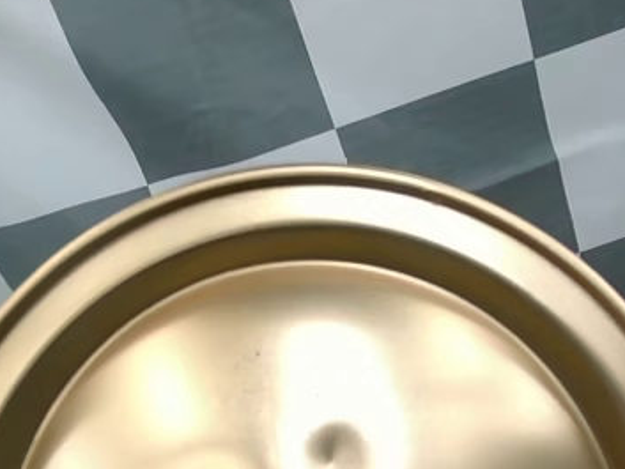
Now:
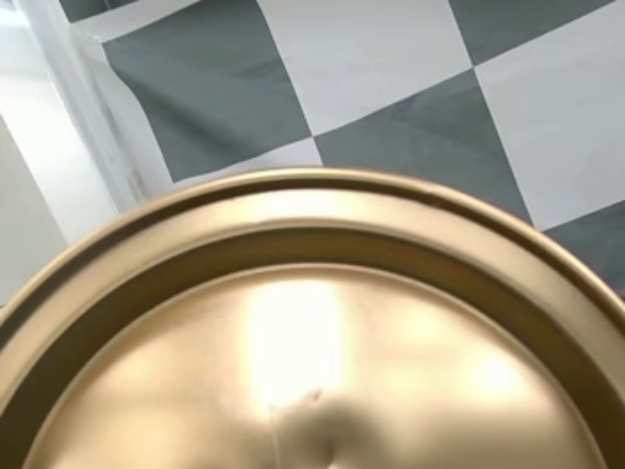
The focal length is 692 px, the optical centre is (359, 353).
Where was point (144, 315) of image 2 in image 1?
moved
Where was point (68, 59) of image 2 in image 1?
out of view
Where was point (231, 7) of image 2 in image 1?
out of view
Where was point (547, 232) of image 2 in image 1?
[348, 128]
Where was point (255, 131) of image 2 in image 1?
out of view
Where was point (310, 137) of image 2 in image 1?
out of view
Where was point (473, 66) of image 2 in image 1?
out of view
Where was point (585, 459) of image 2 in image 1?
moved
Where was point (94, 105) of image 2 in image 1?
out of view
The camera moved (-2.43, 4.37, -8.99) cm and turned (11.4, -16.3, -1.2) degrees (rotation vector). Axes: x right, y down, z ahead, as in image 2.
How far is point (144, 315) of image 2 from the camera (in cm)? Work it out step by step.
Match in image 1: it moved, so can't triangulate
Estimated depth ~ 15.9 cm
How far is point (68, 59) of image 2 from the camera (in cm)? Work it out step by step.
Match in image 1: out of view, so can't triangulate
Estimated depth ~ 63.8 cm
